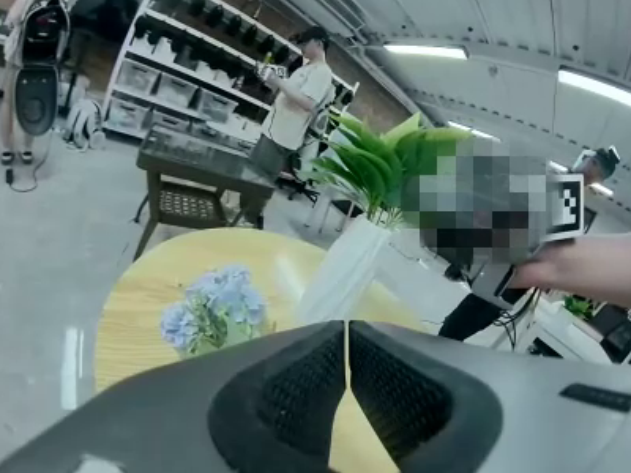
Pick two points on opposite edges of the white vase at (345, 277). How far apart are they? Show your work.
Real span ≈ 6.3 cm
Endpoints: (322, 263), (365, 289)
Span in pixels = √((365 - 322)² + (289 - 263)²) = 50 px
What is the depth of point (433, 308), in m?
2.338
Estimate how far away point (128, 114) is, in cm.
198.9
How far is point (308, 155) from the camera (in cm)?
179.4
